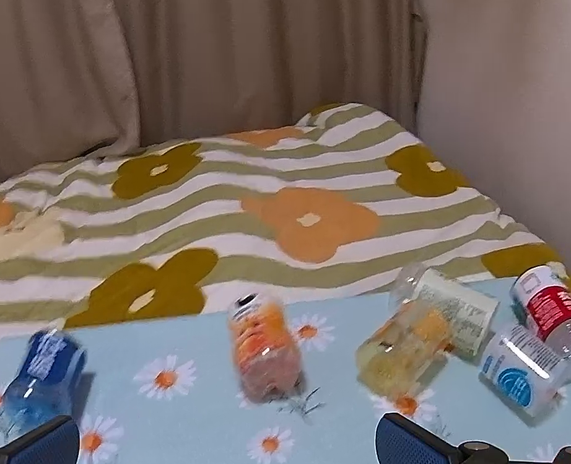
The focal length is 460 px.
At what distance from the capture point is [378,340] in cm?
38.7

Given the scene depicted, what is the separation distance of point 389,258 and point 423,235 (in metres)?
0.110

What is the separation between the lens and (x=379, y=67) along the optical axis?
156.0cm

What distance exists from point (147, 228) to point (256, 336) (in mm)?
688

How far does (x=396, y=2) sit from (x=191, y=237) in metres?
1.091

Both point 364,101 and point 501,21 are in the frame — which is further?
point 364,101

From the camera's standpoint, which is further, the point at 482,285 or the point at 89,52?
the point at 89,52

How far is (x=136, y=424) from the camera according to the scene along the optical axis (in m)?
0.374

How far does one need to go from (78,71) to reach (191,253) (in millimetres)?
818

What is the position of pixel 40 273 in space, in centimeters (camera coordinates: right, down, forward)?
(-51.9, 7.4, 88.4)

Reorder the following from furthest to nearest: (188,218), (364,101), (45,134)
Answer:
(364,101) → (45,134) → (188,218)

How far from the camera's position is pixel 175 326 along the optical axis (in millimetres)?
486

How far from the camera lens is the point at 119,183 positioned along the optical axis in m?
1.221

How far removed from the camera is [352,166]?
4.025ft

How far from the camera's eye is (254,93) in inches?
61.05

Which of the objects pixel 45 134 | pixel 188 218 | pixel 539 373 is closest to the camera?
pixel 539 373

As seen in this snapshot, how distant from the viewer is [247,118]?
5.211 ft

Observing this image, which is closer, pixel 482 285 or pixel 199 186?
pixel 482 285

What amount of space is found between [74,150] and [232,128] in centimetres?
54.4

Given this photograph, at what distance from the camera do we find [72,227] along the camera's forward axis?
1033mm

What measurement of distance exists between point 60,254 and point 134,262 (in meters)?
0.193

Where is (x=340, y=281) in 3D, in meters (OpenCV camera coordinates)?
(0.100, 0.088, 0.837)

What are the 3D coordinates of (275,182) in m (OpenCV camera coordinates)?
(-0.024, -0.123, 1.142)
